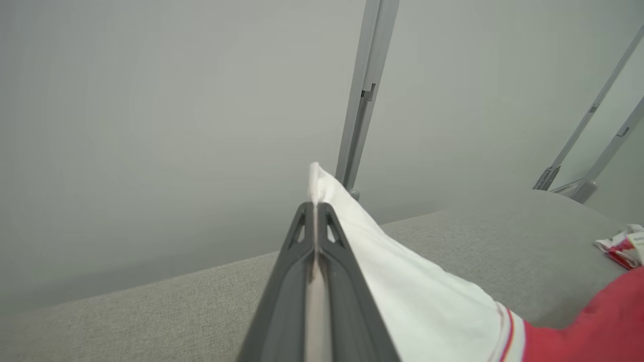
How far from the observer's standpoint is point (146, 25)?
0.26 metres

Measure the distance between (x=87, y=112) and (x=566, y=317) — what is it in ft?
1.97

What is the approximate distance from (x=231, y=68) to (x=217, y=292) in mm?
276

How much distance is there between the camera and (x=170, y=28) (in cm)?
27.2

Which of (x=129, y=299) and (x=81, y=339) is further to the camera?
(x=129, y=299)

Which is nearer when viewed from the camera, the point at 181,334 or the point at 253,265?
the point at 181,334

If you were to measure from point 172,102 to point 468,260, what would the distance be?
0.44 meters

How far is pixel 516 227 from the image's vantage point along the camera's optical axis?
0.41 meters

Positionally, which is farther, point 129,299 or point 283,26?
point 283,26

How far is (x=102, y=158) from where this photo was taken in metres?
0.31

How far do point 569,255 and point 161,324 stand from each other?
0.54 meters

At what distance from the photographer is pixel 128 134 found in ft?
1.03

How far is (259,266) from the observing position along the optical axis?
267 mm

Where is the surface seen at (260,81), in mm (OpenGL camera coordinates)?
(-90, 156, -350)

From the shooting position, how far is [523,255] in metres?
0.34

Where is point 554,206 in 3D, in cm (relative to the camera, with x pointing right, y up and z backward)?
(49.2, -3.5, -50.7)

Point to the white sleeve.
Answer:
[413, 291]

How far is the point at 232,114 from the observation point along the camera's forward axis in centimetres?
35.9
